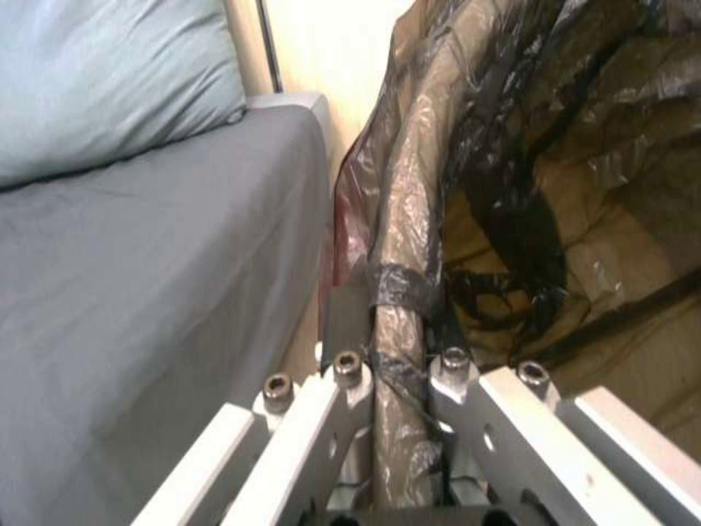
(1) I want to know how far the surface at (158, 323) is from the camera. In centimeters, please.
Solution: Maybe 38.6 centimeters.
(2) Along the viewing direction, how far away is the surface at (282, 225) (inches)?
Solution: Close to 24.4 inches.
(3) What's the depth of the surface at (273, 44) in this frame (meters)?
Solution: It's roughly 0.869 meters from the lens.
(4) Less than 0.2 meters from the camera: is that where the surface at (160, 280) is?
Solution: no
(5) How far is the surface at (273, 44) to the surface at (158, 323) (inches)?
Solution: Close to 26.1 inches.
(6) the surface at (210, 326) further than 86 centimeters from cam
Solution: no
